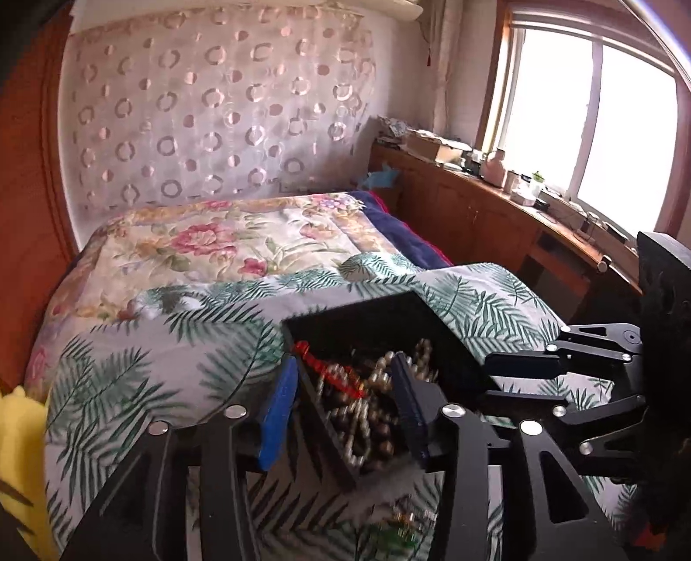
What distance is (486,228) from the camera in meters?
1.30

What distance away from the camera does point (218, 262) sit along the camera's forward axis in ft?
2.62

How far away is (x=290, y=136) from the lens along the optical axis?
172.8 cm

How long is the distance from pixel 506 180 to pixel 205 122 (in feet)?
6.38

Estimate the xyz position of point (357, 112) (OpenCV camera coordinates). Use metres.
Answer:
(0.097, -1.312, 1.799)

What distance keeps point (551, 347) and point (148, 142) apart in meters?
2.08

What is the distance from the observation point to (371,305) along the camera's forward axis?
0.23 m

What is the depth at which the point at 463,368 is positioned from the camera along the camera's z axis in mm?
194

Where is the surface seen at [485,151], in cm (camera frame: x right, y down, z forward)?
(100.6, -94.9, 159.8)

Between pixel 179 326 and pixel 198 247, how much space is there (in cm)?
73.7

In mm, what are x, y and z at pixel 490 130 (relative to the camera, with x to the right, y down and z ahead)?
(1036, -1092, 1512)

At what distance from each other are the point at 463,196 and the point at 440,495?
5.040 ft

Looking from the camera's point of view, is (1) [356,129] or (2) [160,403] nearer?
(2) [160,403]

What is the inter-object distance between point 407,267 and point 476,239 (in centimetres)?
71.6

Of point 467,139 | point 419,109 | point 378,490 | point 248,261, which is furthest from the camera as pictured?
point 419,109

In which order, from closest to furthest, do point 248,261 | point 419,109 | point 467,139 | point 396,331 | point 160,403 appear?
point 160,403, point 396,331, point 248,261, point 467,139, point 419,109

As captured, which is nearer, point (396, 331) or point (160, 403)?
point (160, 403)

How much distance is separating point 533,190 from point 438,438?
67.56 inches

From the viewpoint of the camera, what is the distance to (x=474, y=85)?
142.9cm

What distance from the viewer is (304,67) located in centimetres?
142.9

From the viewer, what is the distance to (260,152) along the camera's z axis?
5.600 ft

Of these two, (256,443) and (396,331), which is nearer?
(256,443)

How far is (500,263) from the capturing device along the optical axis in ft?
4.11
